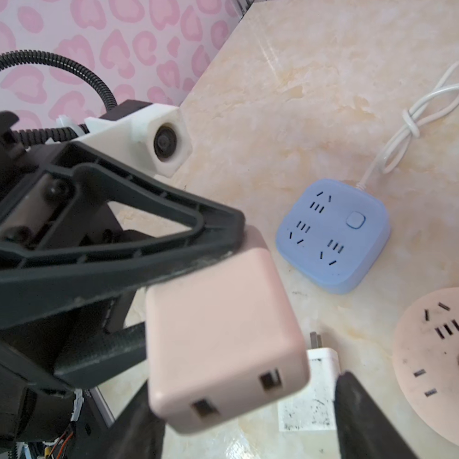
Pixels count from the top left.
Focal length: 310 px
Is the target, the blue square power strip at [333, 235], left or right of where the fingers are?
right
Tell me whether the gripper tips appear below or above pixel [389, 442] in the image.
above
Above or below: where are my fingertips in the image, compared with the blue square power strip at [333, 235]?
below
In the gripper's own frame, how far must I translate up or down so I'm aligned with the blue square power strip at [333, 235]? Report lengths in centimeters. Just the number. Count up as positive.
-6.7
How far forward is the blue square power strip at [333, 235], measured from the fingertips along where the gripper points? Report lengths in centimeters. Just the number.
20.6
